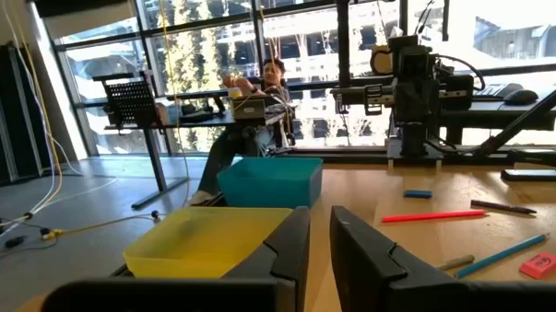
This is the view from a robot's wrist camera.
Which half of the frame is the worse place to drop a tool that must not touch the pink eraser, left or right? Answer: Right.
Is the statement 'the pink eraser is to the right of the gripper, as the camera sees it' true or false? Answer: True.
